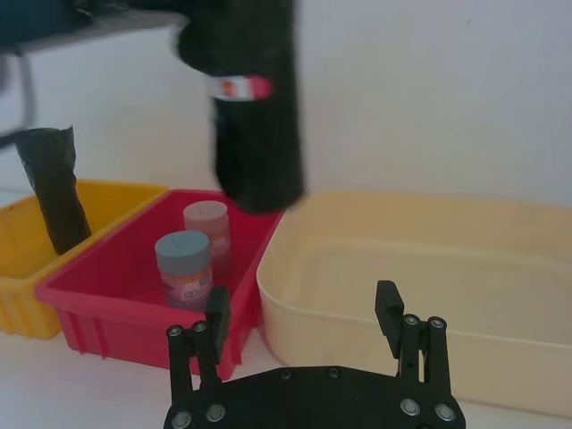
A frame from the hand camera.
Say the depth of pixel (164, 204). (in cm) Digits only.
46.9

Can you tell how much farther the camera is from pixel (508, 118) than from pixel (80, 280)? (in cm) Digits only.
11.0

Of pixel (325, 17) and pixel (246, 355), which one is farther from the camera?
pixel (325, 17)

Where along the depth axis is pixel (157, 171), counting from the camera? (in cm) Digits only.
58.5

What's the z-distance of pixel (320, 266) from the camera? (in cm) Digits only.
44.5

